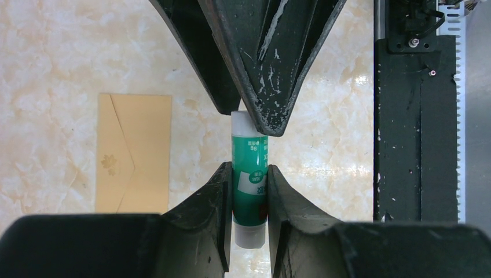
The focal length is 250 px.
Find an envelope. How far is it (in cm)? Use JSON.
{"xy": [134, 128], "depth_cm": 37.8}
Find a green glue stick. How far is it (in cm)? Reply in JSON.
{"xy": [249, 141], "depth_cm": 12.3}
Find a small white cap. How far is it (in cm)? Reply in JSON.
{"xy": [249, 234], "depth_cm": 13.1}
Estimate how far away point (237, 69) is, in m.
0.096
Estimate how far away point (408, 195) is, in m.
0.370
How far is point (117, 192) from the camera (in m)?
0.376
